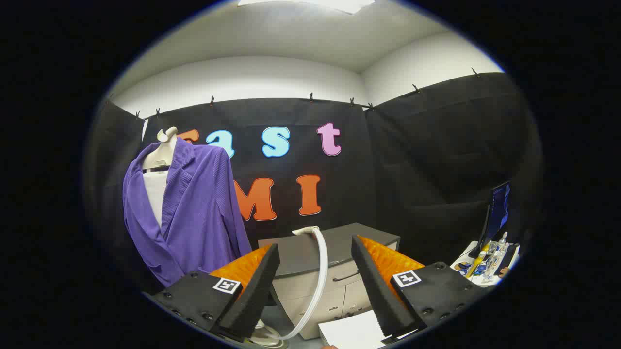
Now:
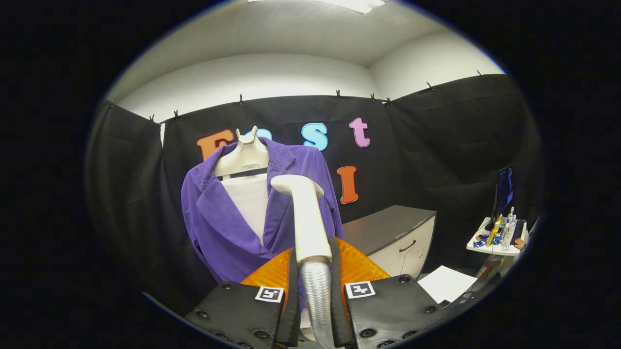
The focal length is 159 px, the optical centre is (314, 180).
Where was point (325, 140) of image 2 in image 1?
[287, 145]
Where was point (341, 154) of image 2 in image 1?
[303, 161]
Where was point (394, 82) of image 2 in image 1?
[383, 87]
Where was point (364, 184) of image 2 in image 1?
[328, 196]
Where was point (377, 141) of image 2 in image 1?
[350, 149]
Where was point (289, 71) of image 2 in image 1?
[269, 73]
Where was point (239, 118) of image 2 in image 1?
[208, 119]
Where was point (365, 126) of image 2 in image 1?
[336, 132]
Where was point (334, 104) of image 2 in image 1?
[303, 107]
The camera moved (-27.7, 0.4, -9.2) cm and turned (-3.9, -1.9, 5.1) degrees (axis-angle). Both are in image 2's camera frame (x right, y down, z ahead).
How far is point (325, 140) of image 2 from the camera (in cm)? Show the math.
In image 1: (287, 145)
Lens distortion: too large to triangulate
Depth by eye ≈ 120.4 cm
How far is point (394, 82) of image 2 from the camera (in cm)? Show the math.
In image 1: (383, 87)
Lens distortion: too large to triangulate
Depth by eye ≈ 142.8 cm
